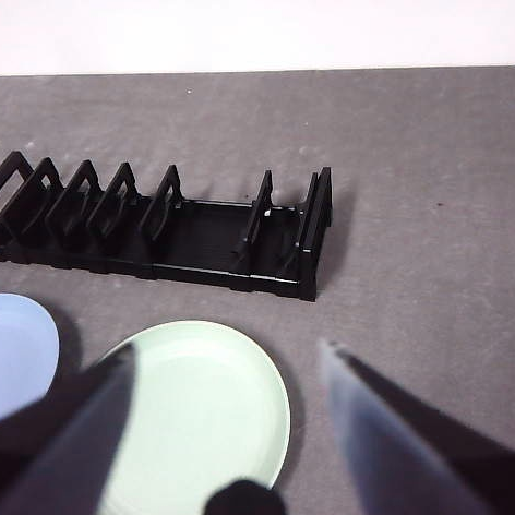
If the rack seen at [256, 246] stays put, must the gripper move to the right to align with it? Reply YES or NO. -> YES
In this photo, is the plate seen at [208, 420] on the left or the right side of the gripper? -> left
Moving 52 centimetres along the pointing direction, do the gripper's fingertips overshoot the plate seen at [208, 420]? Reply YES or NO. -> YES
